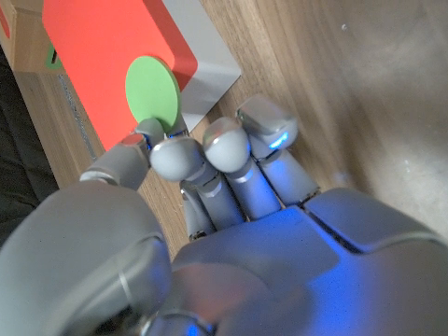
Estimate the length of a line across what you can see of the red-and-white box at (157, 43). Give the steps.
Real span ≈ 14.2 cm
Endpoints: (74, 86), (209, 18)
Span in the image = √((209 - 74)² + (86 - 18)²) = 151 px
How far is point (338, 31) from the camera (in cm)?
13.5
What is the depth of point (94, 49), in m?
0.17
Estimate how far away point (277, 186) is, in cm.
9.4
